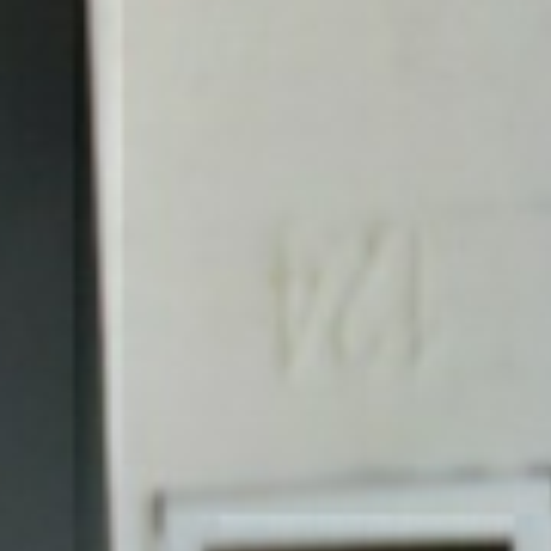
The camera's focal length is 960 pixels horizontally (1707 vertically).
**Question:** Depth to point <15, 382>, please. Tell me briefly.
**Answer:** It's 12.9 cm away.

**Question:** what is distance of point <58, 211> to the camera
Tell me briefly.
**Answer:** It's 12.5 cm away.

**Question:** I need to know if point <82, 315> is closer than 8 cm to the camera. True or false?
**Answer:** false

**Question:** Estimate the camera's range to point <15, 174>. Tell me briefly.
**Answer:** It's about 12.4 cm away.

